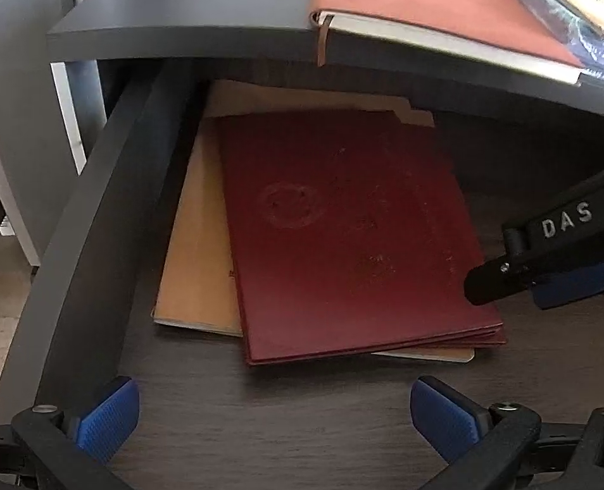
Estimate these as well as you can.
Q: At what distance from the camera does the spot at pixel x=296, y=401 appear?
A: 23.0 cm
Q: Determine the distance from the spot at pixel x=523, y=297 to the spot at pixel x=473, y=33.
A: 17.4 cm
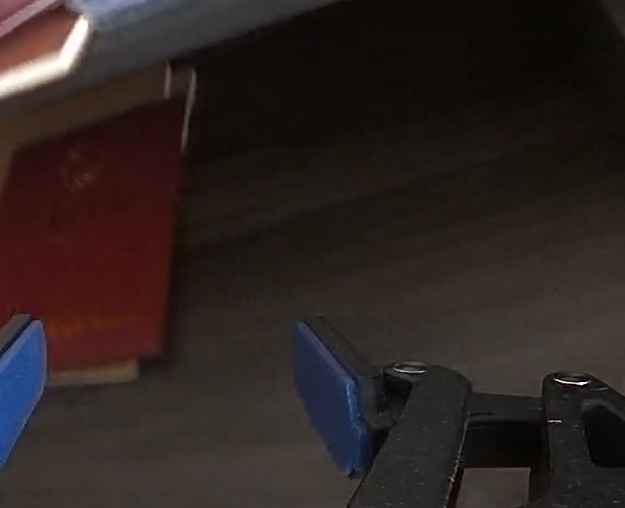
Q: At what distance from the camera does the spot at pixel x=598, y=91 appear?
A: 38.0 cm
Q: Determine the distance from the spot at pixel x=598, y=91 to the spot at pixel x=355, y=451.
A: 34.3 cm
